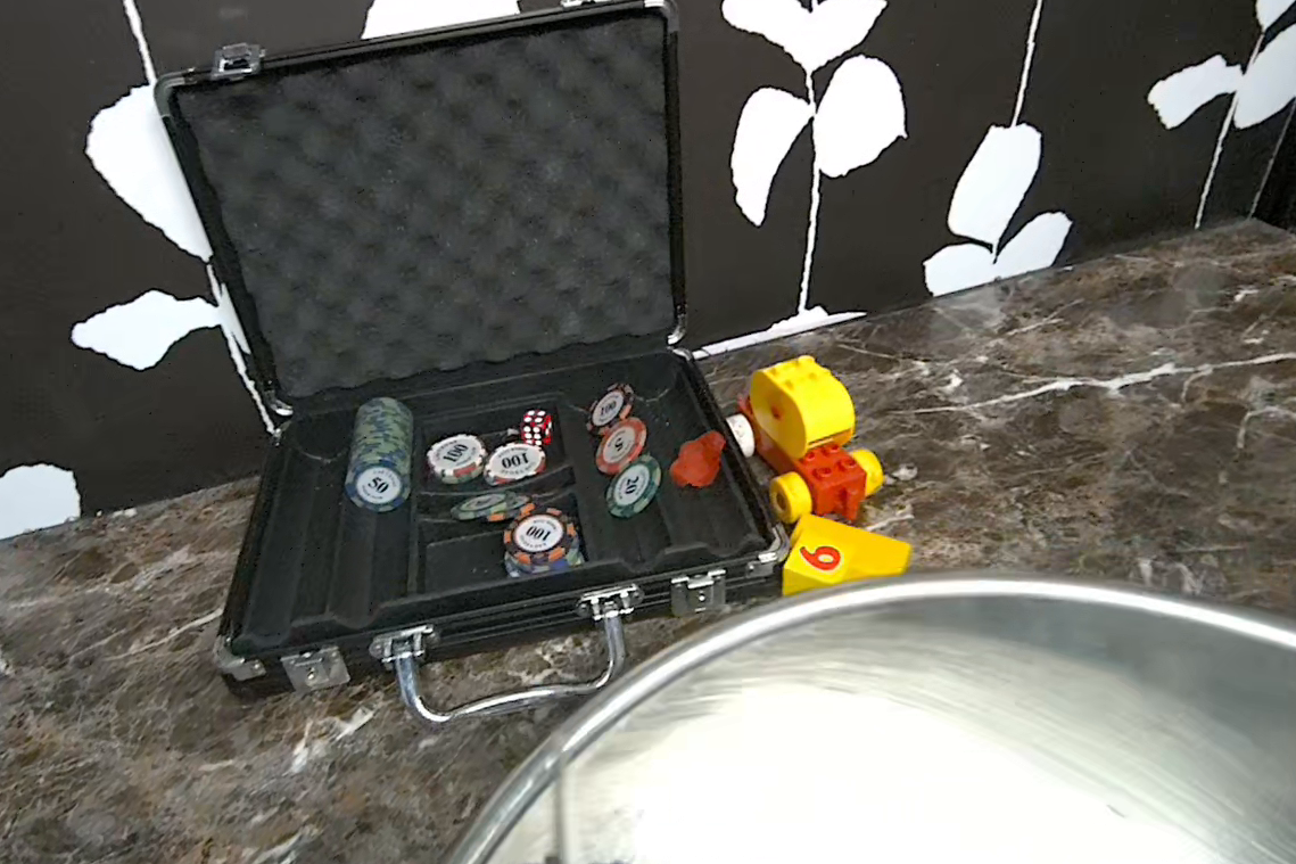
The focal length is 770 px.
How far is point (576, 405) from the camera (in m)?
0.535
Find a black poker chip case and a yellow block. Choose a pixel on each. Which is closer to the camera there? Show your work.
Black poker chip case: at (432, 184), depth ≈ 47.8 cm
Yellow block: at (835, 554), depth ≈ 39.3 cm
Compare the depths: 39.3 < 47.8
Answer: yellow block
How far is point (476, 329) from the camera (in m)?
0.533
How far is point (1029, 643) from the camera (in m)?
0.185
